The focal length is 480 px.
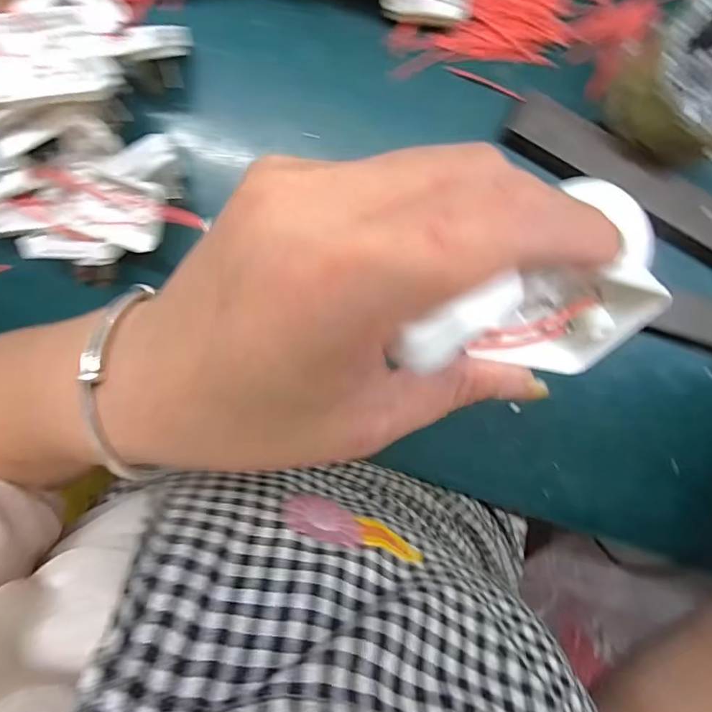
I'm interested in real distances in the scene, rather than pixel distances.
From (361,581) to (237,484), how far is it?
0.242ft

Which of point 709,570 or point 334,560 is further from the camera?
point 709,570

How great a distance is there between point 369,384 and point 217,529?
0.371 feet

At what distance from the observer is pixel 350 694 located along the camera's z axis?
158 millimetres

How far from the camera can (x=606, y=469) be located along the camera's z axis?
34.7 cm

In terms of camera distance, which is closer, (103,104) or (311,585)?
(311,585)

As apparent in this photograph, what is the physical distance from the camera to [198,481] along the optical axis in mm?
232

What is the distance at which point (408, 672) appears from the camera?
0.587ft

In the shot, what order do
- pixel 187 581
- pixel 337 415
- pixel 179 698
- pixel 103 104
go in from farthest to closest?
pixel 103 104 > pixel 187 581 > pixel 179 698 > pixel 337 415

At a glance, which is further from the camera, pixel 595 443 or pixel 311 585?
pixel 595 443

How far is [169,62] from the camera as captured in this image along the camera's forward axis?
0.908ft

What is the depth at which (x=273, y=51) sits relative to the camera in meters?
0.295

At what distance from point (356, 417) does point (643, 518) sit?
12.56 inches

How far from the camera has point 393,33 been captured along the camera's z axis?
29.0 centimetres

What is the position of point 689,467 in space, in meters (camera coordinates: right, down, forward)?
(0.235, 0.078, 0.349)

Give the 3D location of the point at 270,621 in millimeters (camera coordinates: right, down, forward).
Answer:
(-31, 94, 174)

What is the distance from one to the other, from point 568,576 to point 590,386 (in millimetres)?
556

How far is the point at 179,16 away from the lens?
0.281 m

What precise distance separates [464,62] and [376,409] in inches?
10.83

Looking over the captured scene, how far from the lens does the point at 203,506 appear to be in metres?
0.210

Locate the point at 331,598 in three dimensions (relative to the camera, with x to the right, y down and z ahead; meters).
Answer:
(-0.010, 0.093, 0.189)

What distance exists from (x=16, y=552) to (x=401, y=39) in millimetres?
341

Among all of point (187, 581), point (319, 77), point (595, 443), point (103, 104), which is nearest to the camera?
point (187, 581)
